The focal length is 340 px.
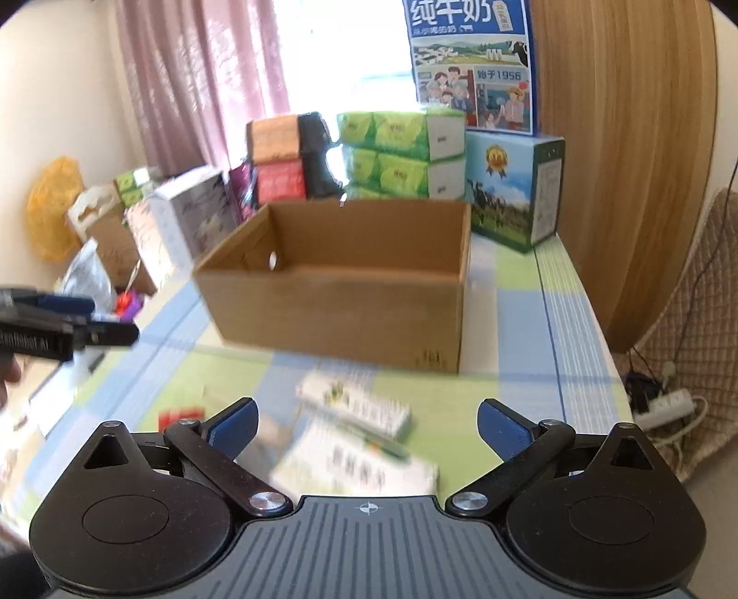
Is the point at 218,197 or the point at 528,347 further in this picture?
the point at 218,197

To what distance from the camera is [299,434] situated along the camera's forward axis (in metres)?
0.357

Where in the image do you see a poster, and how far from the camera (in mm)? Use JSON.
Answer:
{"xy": [473, 64], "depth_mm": 447}

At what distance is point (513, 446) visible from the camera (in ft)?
0.323

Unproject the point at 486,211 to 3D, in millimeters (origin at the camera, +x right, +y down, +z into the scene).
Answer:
(217, -199, 590)

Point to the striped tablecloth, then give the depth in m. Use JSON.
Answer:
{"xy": [572, 322], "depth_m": 0.430}

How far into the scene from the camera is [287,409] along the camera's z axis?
1.267 ft

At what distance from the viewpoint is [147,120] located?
1425mm

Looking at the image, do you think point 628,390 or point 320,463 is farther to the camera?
point 628,390

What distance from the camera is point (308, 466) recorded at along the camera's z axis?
26.8 centimetres

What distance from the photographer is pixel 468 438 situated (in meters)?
0.329

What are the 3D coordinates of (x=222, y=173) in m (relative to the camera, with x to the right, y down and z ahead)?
(-0.298, -0.297, 0.614)

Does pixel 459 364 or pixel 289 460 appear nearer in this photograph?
pixel 289 460

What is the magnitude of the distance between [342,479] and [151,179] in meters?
1.565

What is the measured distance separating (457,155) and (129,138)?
2.129 meters

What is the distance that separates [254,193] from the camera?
0.653 metres

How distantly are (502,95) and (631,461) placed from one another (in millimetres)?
594

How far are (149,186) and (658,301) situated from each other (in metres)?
1.955

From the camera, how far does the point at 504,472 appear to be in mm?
66

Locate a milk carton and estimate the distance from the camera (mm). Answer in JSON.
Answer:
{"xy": [512, 193], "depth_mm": 522}
